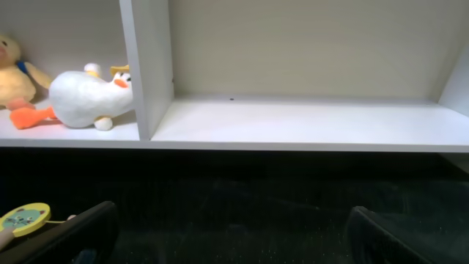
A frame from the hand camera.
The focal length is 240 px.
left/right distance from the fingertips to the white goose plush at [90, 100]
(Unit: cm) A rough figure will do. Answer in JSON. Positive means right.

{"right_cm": -20}

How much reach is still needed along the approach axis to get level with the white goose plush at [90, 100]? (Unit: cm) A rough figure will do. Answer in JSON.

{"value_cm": 23}

